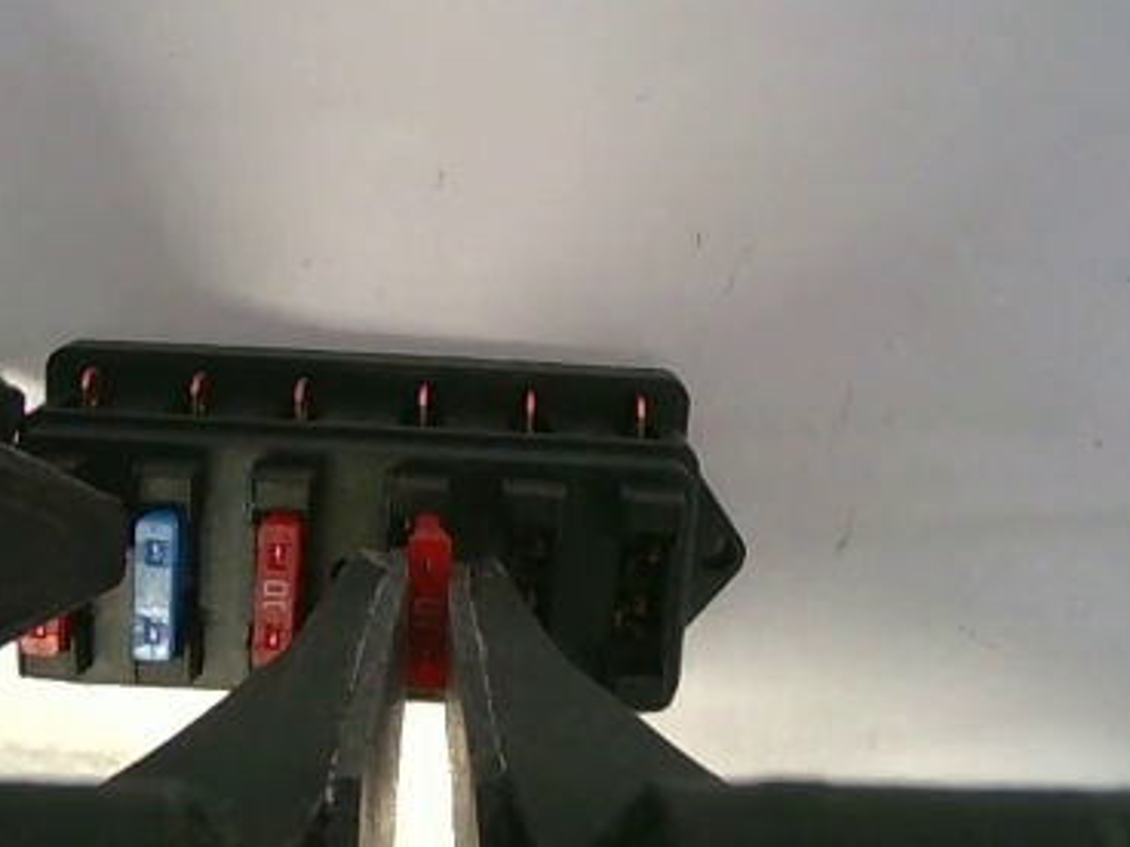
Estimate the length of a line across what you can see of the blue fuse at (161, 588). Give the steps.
Physical size ≈ 2.0 cm
Endpoints: (161, 507), (161, 661)
Size in pixels = 661 - 507 = 154 px
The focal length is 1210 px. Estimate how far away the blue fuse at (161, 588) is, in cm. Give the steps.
Depth = focal length × physical size / size in pixels = 1210 × 2.0 / 154 = 15.7 cm
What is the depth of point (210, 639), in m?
0.158
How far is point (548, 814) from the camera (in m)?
0.072
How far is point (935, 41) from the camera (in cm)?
17.2
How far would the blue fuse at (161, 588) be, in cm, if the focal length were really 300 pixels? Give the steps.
Depth = focal length × physical size / size in pixels = 300 × 2.0 / 154 = 3.9 cm
